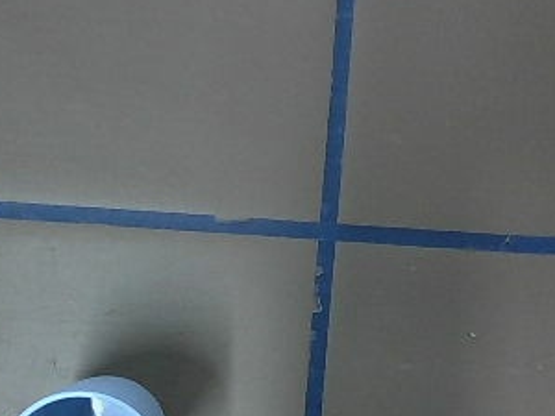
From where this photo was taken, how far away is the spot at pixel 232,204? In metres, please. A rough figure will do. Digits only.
0.49
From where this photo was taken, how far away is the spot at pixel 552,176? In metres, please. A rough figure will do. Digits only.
0.50
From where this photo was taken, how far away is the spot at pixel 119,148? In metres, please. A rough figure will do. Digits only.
0.49
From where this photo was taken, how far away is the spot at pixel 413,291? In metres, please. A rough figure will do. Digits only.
0.49
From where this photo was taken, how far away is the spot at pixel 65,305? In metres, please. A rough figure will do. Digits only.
0.48
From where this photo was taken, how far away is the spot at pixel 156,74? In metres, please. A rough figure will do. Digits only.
0.49
